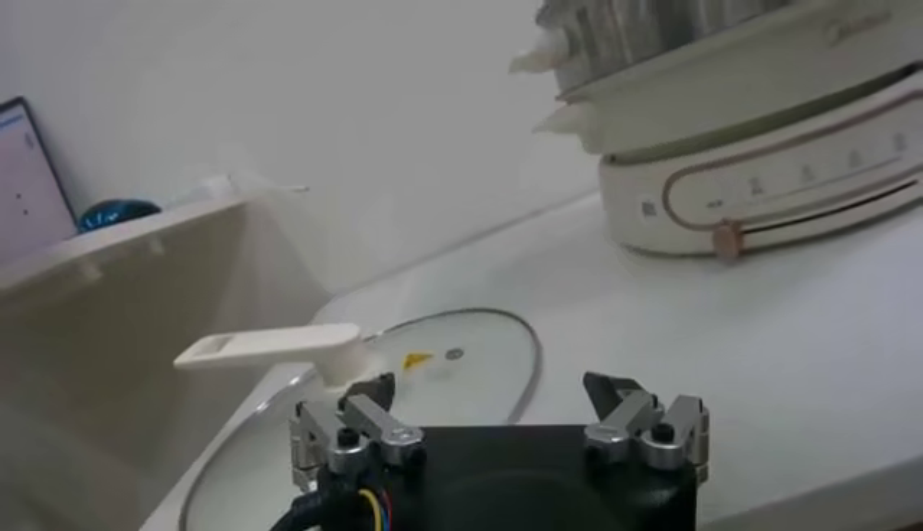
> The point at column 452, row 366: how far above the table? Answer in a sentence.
It's 0.019m up.
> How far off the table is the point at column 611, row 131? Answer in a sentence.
Its height is 0.119m.
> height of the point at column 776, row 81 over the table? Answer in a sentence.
Its height is 0.118m.
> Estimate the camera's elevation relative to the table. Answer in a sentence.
It's 0.170m up.
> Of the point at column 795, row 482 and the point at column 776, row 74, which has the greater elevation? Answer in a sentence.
It's the point at column 776, row 74.
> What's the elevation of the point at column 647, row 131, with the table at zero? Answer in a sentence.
It's 0.112m up.
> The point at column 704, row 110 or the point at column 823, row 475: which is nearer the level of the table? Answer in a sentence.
It's the point at column 823, row 475.
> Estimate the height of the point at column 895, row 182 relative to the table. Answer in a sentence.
Its height is 0.031m.
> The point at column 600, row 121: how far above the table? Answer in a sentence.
It's 0.129m up.
